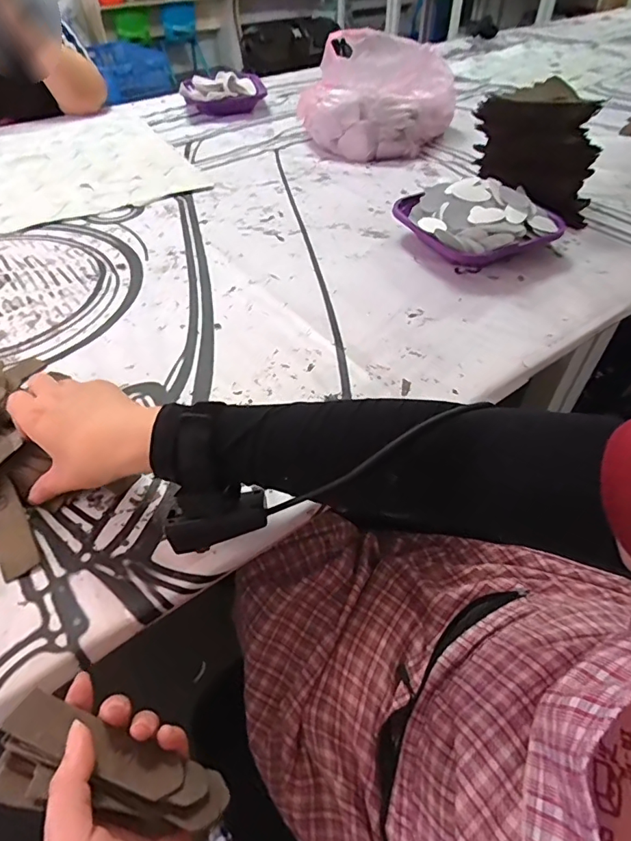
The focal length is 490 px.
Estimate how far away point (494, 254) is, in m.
0.656
